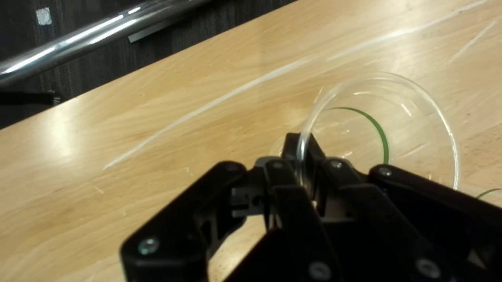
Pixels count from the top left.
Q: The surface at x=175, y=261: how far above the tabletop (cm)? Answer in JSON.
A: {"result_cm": 22}
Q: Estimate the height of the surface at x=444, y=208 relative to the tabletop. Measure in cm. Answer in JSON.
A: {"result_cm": 20}
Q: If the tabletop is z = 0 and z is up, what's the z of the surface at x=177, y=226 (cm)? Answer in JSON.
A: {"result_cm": 20}
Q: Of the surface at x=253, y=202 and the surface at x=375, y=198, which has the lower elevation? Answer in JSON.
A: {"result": "surface at x=253, y=202"}
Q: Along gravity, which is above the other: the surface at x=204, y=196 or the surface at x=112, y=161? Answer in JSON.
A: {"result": "surface at x=204, y=196"}
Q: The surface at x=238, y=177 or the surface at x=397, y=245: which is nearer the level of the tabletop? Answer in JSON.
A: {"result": "surface at x=238, y=177"}
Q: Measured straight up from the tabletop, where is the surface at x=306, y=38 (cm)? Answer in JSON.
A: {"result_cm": 0}
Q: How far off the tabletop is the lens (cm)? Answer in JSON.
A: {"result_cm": 29}
